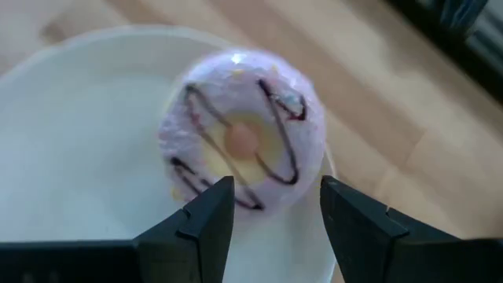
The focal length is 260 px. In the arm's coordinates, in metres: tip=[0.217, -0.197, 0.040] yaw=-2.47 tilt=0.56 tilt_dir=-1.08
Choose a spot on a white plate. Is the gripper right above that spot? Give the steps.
White plate: at (84, 183)
Where the gripper would land: (273, 186)
Error right in the picture ~ -0.100 m
Error up in the picture ~ 0.001 m
Picture right, in the arm's axes = (cos(yaw), sin(yaw)) = (cos(-2.47), sin(-2.47)) = (-0.783, -0.622)
Picture up, in the arm's axes = (-sin(yaw), cos(yaw)) = (0.622, -0.783)
Move = error right * picture right + error up * picture up = -0.100 * (-0.783, -0.622) + 0.001 * (0.622, -0.783) = (0.079, 0.061) m
New position = tip + move = (0.217, -0.197) + (0.079, 0.061) = (0.296, -0.136) m
Length of the move = sqrt(0.079**2 + 0.061**2) = 0.100 m
Lined up (within 0.02 m)? 0.100 >= 0.02, so no
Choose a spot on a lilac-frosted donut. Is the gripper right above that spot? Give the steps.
Lilac-frosted donut: at (241, 89)
Where the gripper would land: (273, 186)
Error right in the picture ~ -0.016 m
Error up in the picture ~ 0.046 m
Picture right, in the arm's axes = (cos(yaw), sin(yaw)) = (cos(-2.47), sin(-2.47)) = (-0.783, -0.622)
Picture up, in the arm's axes = (-sin(yaw), cos(yaw)) = (0.622, -0.783)
Move = error right * picture right + error up * picture up = -0.016 * (-0.783, -0.622) + 0.046 * (0.622, -0.783) = (0.041, -0.026) m
New position = tip + move = (0.217, -0.197) + (0.041, -0.026) = (0.258, -0.223) m
Length of the move = sqrt(0.041**2 + (-0.026)**2) = 0.049 m
Lined up (within 0.02 m)? 0.049 >= 0.02, so no
